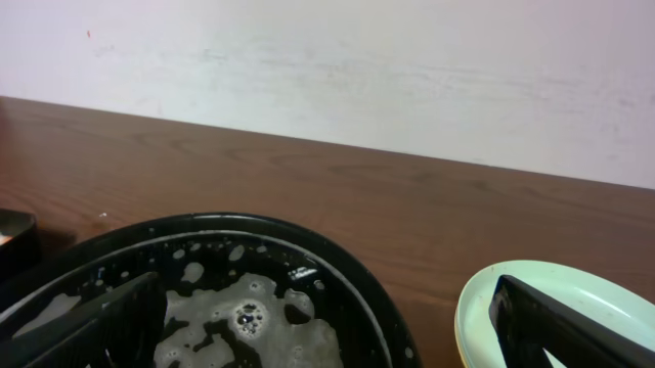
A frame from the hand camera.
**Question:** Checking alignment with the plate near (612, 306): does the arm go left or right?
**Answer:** Right

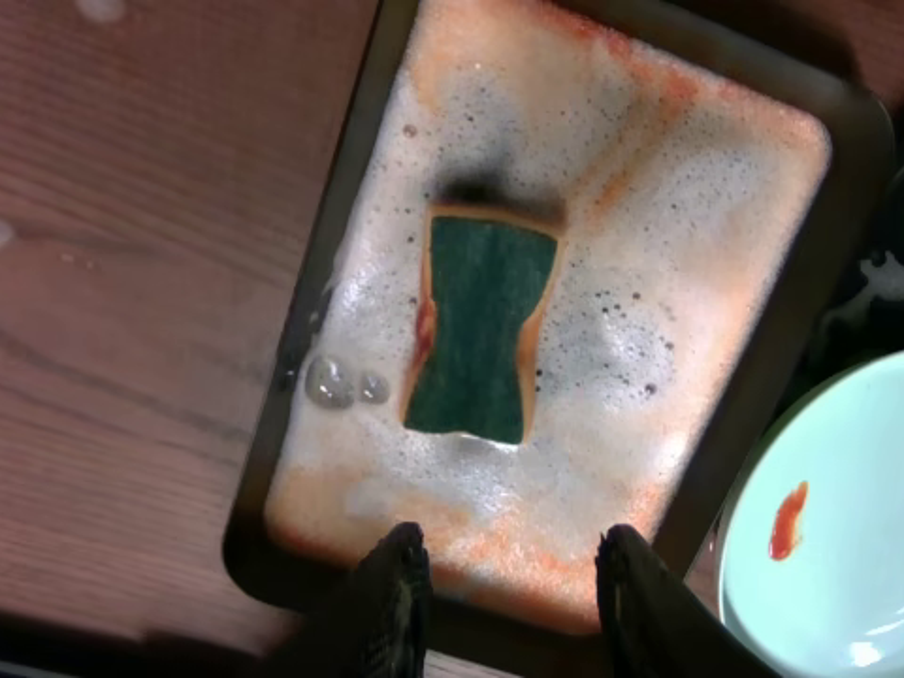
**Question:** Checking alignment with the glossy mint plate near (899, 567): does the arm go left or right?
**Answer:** Right

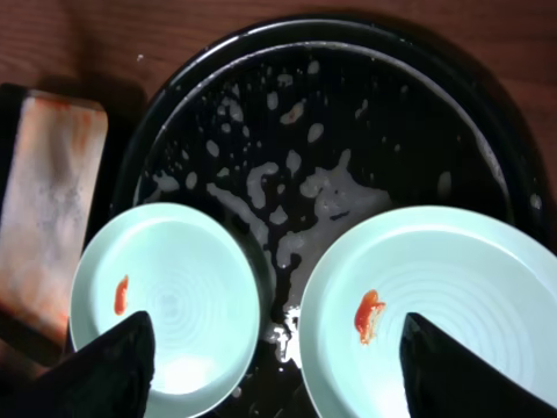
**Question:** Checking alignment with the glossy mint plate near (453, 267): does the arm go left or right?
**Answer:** Right

